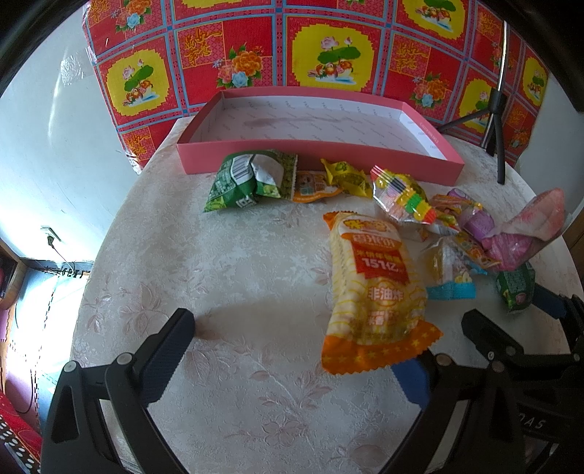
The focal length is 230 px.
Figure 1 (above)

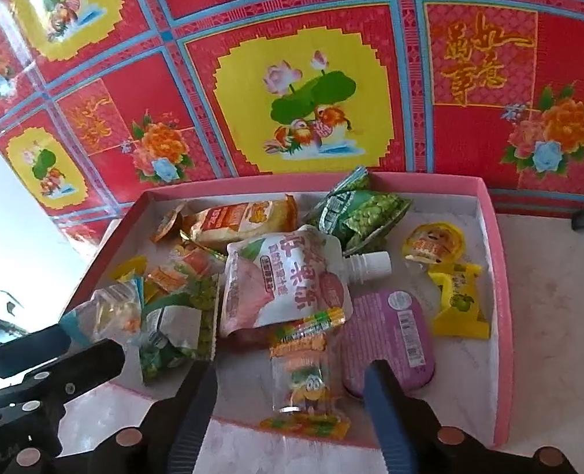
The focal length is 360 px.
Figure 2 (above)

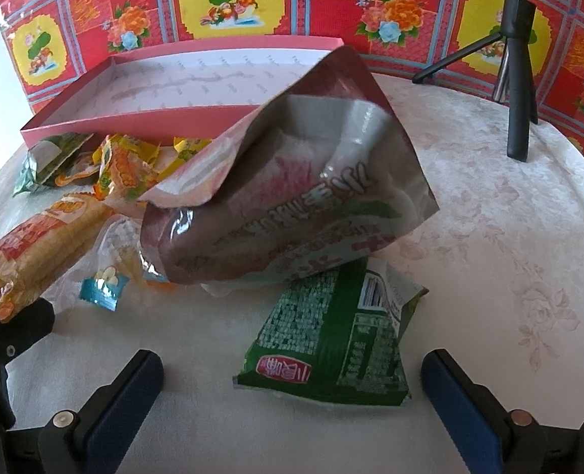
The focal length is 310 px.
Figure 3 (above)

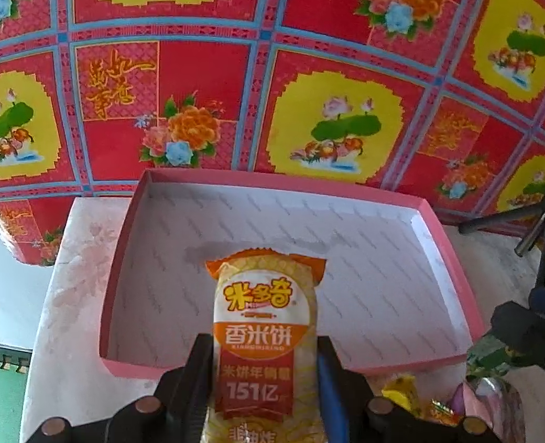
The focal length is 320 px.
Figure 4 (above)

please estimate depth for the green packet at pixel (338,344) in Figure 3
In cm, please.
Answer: 8.6
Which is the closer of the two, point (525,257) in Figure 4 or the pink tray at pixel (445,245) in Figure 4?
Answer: pink tray at pixel (445,245) in Figure 4
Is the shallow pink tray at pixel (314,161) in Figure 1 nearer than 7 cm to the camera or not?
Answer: No.
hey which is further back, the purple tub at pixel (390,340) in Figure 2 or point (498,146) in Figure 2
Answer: point (498,146) in Figure 2
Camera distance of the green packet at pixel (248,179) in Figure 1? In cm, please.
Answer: 13.6
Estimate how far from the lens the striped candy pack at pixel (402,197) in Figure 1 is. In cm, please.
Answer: 11.8
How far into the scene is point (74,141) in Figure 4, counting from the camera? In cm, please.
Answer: 23.4
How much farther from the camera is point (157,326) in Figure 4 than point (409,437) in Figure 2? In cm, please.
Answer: 12.8
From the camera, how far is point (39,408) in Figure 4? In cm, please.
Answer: 13.5
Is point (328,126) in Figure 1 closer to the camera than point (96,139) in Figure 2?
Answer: Yes.
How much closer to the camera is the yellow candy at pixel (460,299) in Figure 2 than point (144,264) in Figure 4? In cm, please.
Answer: 6.3
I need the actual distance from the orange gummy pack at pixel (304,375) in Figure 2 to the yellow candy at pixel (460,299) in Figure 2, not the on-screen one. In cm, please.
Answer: 8.8
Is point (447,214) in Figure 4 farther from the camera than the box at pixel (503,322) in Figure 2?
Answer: Yes.
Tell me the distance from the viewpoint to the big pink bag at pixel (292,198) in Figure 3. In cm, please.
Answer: 5.8
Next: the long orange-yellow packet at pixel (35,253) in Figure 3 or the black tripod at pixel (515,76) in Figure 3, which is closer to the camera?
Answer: long orange-yellow packet
